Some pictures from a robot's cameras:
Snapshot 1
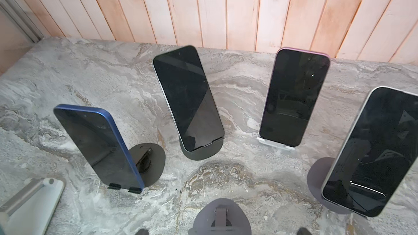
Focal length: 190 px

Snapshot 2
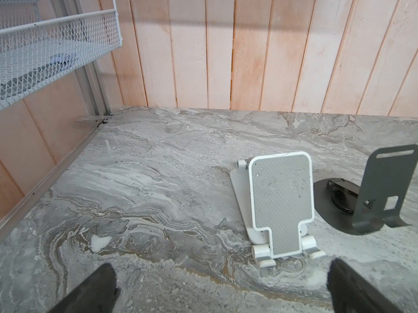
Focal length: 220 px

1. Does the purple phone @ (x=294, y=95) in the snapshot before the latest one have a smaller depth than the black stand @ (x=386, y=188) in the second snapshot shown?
no
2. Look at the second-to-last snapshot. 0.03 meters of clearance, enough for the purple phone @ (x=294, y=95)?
no
